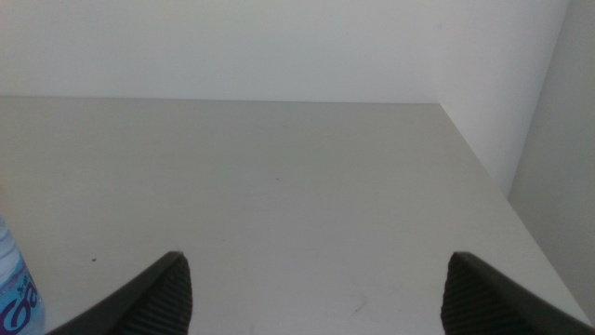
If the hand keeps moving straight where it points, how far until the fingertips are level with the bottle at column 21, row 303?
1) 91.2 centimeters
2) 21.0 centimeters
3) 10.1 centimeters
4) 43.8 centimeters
3) 10.1 centimeters
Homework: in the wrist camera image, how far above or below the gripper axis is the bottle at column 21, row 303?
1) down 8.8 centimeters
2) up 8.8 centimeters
1) down 8.8 centimeters
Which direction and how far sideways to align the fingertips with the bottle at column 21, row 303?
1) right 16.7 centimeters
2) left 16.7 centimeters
2) left 16.7 centimeters
